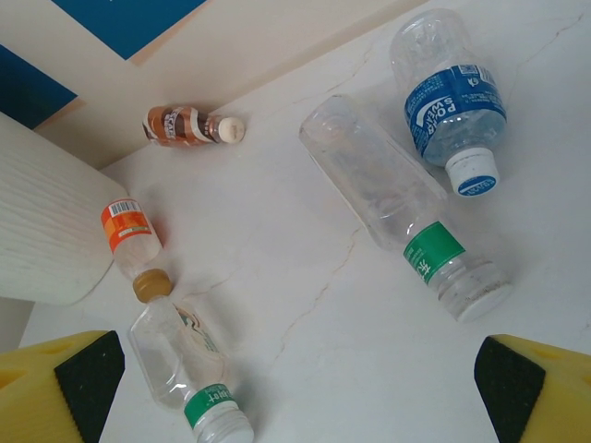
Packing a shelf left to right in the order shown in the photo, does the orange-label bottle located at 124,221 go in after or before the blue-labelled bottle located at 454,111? before
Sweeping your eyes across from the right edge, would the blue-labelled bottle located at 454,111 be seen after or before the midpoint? before
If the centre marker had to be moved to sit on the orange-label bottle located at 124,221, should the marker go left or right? left
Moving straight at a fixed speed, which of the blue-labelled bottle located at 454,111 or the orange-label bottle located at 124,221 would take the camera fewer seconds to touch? the blue-labelled bottle
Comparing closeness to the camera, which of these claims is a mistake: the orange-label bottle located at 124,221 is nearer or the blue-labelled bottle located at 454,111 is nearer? the orange-label bottle is nearer
